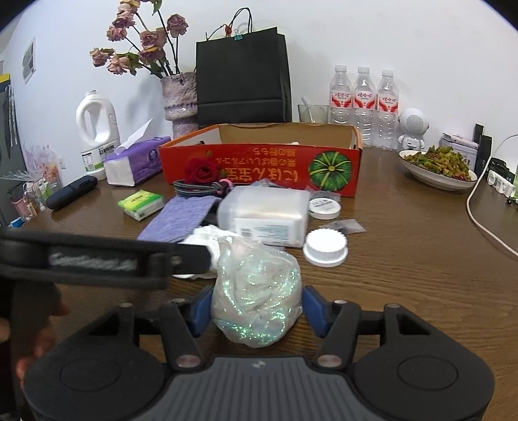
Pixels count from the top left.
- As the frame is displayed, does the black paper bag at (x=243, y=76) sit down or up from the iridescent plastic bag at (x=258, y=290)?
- up
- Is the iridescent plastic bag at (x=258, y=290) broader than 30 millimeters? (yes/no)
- yes
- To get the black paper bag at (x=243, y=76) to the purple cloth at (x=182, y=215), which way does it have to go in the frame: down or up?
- down
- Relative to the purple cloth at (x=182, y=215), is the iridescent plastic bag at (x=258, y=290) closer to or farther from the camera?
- closer
